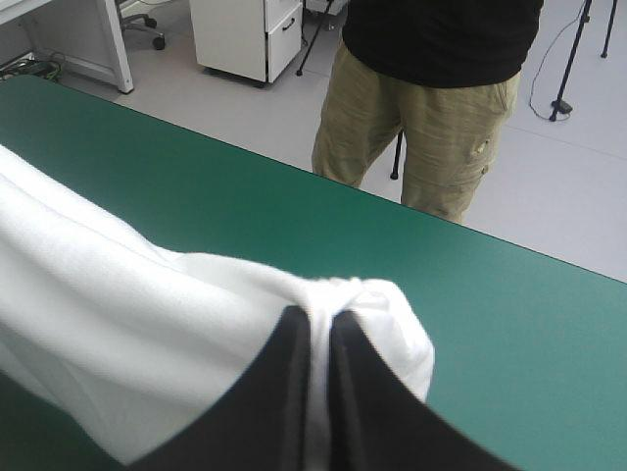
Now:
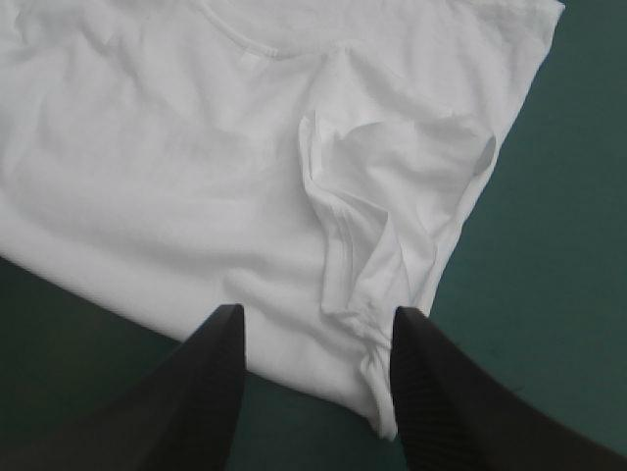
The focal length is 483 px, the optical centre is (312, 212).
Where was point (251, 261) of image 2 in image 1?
out of view
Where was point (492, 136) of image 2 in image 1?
out of view
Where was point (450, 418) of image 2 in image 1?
on the gripper
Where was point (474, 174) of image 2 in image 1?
out of view
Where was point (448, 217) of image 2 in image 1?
out of view
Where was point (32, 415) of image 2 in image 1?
out of view
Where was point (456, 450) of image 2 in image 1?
on the gripper
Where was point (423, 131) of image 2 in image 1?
out of view
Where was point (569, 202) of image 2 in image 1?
out of view
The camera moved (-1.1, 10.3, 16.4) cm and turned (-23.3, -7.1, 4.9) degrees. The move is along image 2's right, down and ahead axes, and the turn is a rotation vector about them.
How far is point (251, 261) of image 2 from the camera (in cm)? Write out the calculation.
In image 1: out of view, so can't triangulate
Estimated depth: about 31.4 cm
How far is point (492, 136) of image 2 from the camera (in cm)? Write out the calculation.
In image 1: out of view, so can't triangulate
Estimated depth: about 33.4 cm
